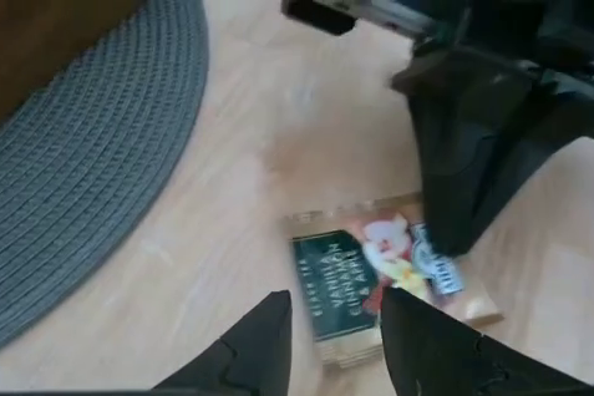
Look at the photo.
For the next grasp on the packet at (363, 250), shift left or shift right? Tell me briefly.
With the gripper as reference, the packet at (363, 250) sits to the right.
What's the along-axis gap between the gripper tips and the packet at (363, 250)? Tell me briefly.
The approach-axis offset between the TCP and the packet at (363, 250) is 6.5 centimetres.
